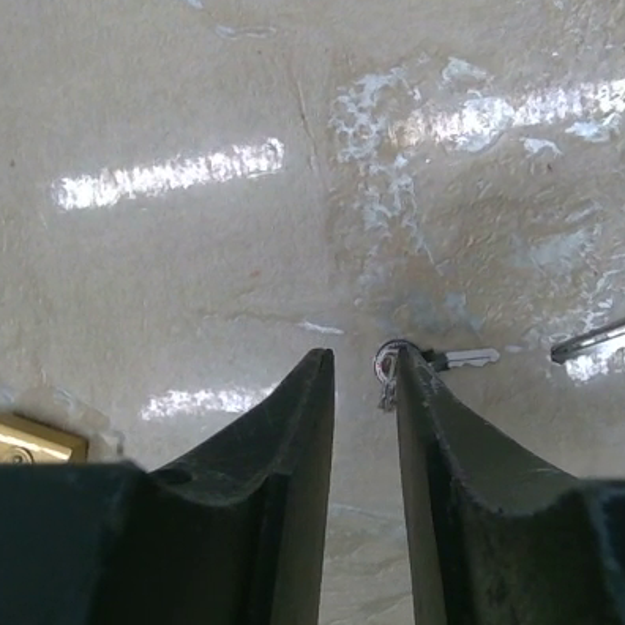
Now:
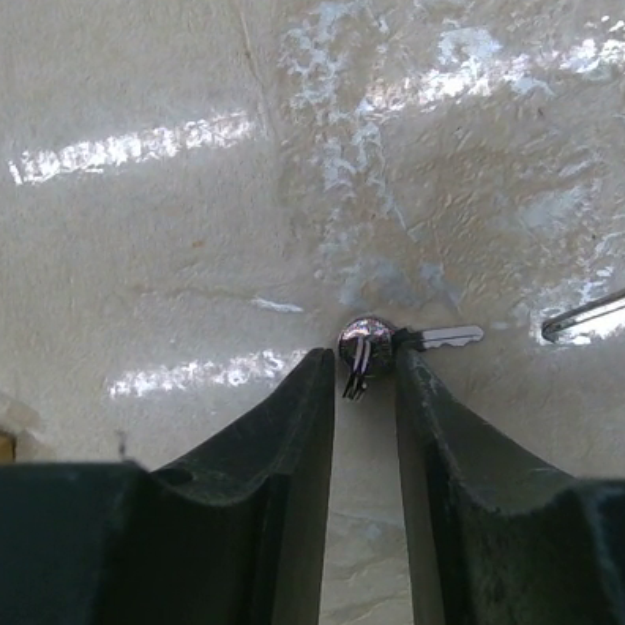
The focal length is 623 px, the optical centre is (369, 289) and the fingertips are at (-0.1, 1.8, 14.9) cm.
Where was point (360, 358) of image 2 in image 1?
[392, 375]
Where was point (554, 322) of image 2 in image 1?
[562, 347]
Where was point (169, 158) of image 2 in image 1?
[233, 201]
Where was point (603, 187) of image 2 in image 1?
[603, 231]
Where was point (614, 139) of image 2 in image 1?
[612, 191]
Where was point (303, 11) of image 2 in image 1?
[350, 82]
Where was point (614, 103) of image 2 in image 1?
[612, 161]
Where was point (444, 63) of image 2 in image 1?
[468, 126]
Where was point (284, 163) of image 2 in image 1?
[331, 207]
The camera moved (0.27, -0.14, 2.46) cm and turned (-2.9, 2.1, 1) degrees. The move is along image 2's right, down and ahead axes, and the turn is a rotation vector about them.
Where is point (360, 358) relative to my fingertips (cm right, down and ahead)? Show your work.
Match in image 1: (392, 375)
Lens distortion: small
Without the rotation = (392, 375) rotated by (2.9, -2.1, -1) degrees = (370, 343)
Shift in y = 343 - 358 = -15 px
Pixels from centre = 343 - 289 = 54 px
Depth = (focal length * move down - pixels from centre * move ahead) / shift = (623 * (-0.14) - 54 * 2.46) / (-15) = (-87.22 - 132.84) / (-15) = -220.06 / (-15) = 14.7 cm
Right of the camera = (x - centre x) * depth / focal length = (360 - 369) * 14.7 / 623 = -0.2 cm
Down from the camera = (y - centre y) * depth / focal length = (358 - 289) * 14.7 / 623 = 1.6 cm
From the fingertips = (right, down, depth) - fingertips = (-0.2, 1.6, 14.7) - (-0.1, 1.8, 14.9) = (-0.1, -0.2, -0.2) cm
Between the fingers? yes
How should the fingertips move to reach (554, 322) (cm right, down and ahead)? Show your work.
Match in image 1: (562, 347)
Lens distortion: small
Without the rotation = (562, 347) rotated by (2.9, -2.1, -1) degrees = (537, 312)
Shift in x = 537 - 554 = -17 px
Pixels from centre = 537 - 369 = 168 px
Depth = (focal length * move right - pixels from centre * move ahead) / shift = (623 * 0.27 - 168 * 2.46) / (-17) = (168.21 - 413.28) / (-17) = -245.07 / (-17) = 14.4 cm
Right of the camera = (x - centre x) * depth / focal length = (554 - 369) * 14.4 / 623 = 4.3 cm
Down from the camera = (y - centre y) * depth / focal length = (322 - 289) * 14.4 / 623 = 0.8 cm
From the fingertips = (right, down, depth) - fingertips = (4.3, 0.8, 14.4) - (-0.1, 1.8, 14.9) = (4.4, -1.0, -0.5) cm
Between the fingers? maybe
